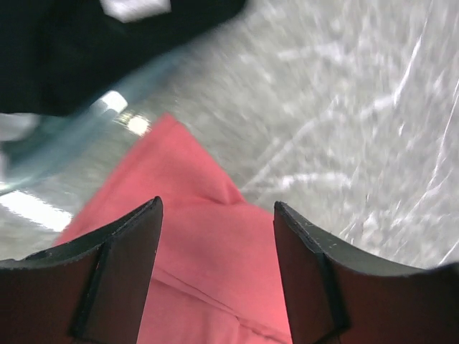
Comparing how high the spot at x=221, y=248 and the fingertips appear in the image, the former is lower.
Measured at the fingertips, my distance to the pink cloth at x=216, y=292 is 6 inches.
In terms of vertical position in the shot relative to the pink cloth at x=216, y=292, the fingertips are further up.
